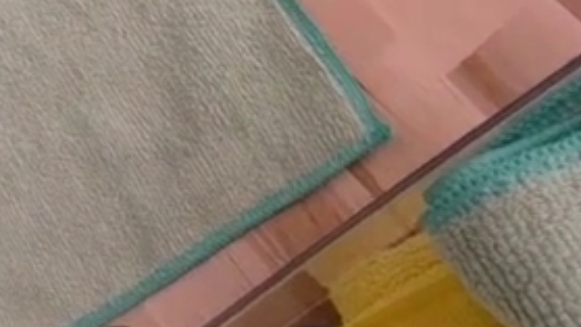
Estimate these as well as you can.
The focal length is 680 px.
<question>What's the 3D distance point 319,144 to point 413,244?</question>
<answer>I get 5.6 cm.</answer>
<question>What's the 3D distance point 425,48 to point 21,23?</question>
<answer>I get 15.7 cm.</answer>
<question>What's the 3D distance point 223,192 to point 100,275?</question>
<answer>I get 5.6 cm.</answer>
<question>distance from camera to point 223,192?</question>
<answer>Close to 25.2 cm.</answer>
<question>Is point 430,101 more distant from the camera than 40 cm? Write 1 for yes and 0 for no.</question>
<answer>0</answer>
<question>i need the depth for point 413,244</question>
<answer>It's 21.6 cm away.</answer>
